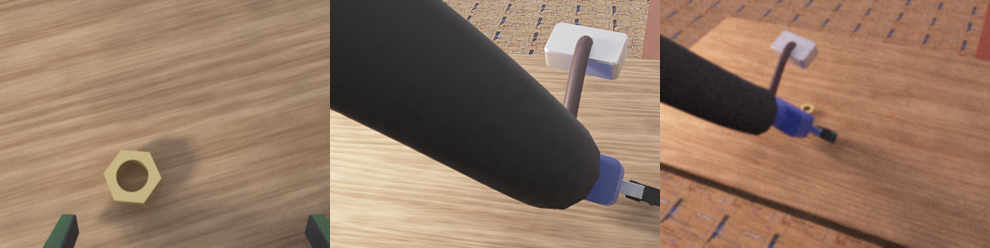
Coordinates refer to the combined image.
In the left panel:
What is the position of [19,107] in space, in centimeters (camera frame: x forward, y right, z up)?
(18.0, -8.9, 1.0)

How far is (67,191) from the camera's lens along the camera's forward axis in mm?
161

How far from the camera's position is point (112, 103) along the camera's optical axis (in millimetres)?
178

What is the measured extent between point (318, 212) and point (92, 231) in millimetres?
118

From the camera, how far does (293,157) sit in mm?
163

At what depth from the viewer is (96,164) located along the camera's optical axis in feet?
0.544

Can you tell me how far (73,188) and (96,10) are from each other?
0.395 feet

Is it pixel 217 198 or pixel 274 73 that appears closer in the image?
pixel 217 198

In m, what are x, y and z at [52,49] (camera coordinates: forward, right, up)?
(0.193, -0.074, 0.049)

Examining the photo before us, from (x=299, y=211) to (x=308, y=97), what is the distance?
0.219 feet

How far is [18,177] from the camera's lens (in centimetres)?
16.5

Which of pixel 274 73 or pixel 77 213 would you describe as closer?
pixel 77 213

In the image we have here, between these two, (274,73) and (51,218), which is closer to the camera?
(51,218)

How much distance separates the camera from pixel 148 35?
0.195 metres

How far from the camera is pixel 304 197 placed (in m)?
0.156

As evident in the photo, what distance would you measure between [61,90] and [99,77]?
2.5 cm

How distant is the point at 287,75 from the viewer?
0.181m
